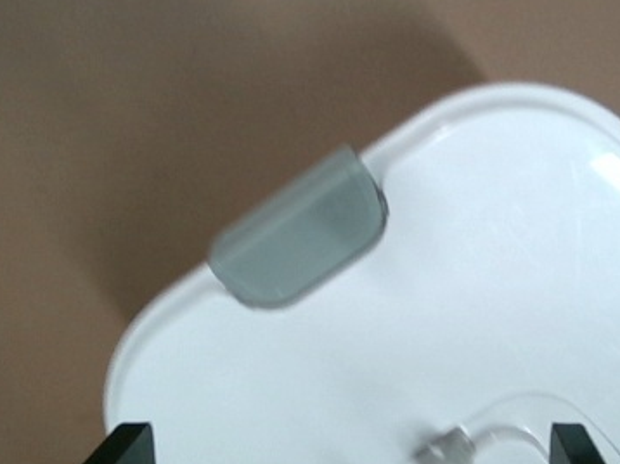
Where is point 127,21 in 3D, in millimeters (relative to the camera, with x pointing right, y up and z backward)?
(-105, 122, -401)

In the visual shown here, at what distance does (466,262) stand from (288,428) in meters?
0.101

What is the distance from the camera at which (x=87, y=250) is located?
43.5 centimetres

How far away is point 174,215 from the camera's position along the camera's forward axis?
42.1cm

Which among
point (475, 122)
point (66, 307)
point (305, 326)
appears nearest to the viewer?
point (475, 122)

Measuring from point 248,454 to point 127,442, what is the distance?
150 mm

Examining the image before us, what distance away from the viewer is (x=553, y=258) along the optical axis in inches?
9.90

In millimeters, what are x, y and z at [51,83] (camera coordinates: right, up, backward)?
(-152, 88, -416)

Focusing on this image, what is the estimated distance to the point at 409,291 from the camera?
10.32 inches

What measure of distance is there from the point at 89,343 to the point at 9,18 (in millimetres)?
202

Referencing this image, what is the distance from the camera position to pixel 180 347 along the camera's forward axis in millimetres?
278

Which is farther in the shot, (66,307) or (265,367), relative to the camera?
(66,307)

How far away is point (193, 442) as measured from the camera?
11.35 inches

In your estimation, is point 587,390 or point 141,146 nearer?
point 587,390

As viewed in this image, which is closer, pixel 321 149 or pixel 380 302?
pixel 380 302

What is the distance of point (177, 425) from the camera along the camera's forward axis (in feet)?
0.941

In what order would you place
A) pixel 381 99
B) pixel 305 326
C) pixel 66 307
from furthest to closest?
1. pixel 66 307
2. pixel 381 99
3. pixel 305 326

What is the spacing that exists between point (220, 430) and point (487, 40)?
249 mm

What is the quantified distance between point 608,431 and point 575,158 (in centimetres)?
11.6

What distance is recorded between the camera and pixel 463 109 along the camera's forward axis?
245mm

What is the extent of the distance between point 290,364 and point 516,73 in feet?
0.701

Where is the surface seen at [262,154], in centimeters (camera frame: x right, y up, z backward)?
(-2.7, 4.6, -40.5)

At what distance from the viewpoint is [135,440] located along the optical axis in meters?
0.148
